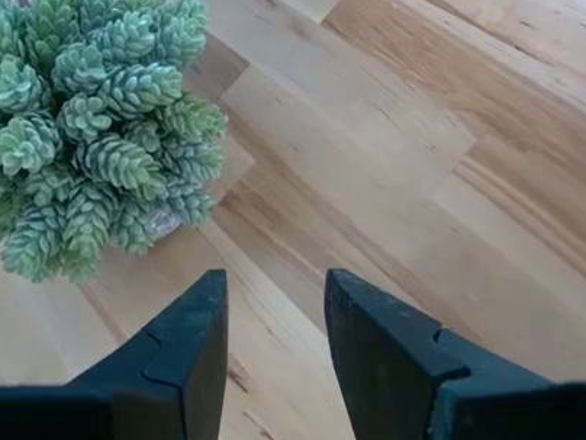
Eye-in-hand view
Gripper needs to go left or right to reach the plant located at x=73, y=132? Should be left.
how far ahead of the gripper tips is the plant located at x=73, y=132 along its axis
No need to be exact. 3 in or so.
